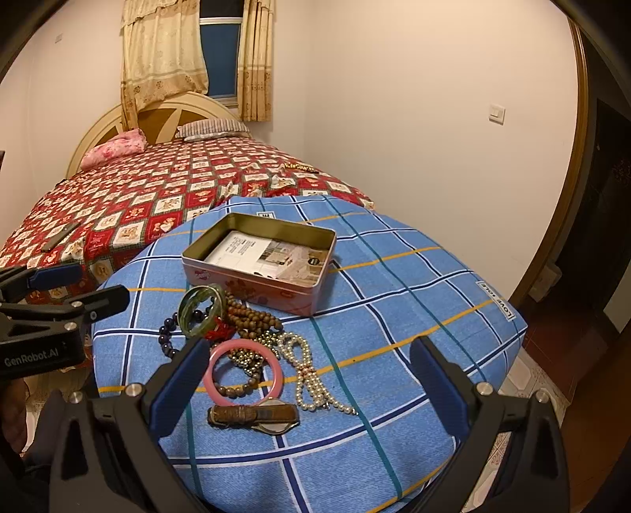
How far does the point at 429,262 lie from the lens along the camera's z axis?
39.0cm

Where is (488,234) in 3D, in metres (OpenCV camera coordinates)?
(0.940, -0.179, 0.995)

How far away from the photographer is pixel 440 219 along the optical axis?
124.4cm

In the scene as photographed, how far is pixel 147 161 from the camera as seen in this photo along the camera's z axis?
3.580ft

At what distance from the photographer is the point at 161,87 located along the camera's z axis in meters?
1.37

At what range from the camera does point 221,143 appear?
1.47m

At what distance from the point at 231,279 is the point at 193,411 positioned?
16.7cm

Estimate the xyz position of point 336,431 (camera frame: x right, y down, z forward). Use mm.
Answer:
(25, 141, 175)

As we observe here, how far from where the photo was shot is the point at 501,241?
3.041ft

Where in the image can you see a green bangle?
(201, 310)

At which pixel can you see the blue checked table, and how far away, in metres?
(394, 300), 0.321 metres

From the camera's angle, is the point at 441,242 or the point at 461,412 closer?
the point at 461,412

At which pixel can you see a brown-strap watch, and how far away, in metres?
[254,414], 0.173 metres

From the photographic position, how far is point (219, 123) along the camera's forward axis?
1.69 metres

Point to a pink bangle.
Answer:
(247, 373)

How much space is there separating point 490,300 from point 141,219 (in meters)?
0.75

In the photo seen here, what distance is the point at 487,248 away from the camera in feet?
3.33

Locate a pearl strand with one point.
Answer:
[312, 375]

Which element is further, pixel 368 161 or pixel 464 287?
pixel 368 161

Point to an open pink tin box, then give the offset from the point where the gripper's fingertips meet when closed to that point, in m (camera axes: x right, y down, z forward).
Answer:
[252,282], offset (-0.067, -0.020, 0.158)

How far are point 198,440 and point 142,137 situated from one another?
2.23m

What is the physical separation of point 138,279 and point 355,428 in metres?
0.35

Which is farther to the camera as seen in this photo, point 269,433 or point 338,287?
point 338,287
